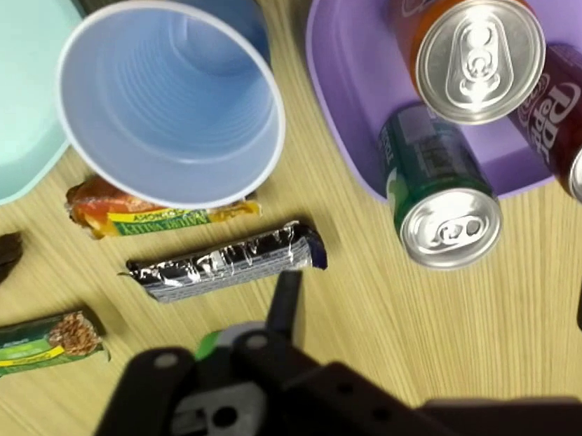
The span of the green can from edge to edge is 50 mm.
